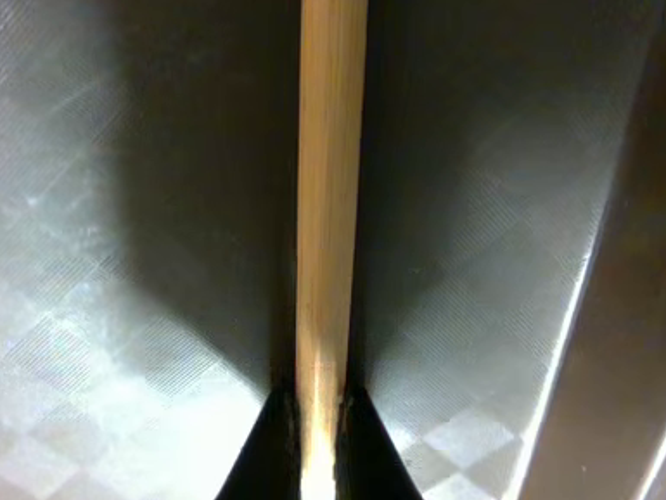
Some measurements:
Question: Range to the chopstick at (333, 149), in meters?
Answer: 0.075

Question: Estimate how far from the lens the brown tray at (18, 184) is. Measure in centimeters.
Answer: 7.7

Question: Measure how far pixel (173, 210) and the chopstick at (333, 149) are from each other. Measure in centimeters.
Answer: 2.5

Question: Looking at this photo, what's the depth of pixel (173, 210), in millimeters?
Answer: 80

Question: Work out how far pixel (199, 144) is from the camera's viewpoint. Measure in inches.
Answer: 3.0

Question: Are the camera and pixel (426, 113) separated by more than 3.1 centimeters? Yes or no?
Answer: Yes.

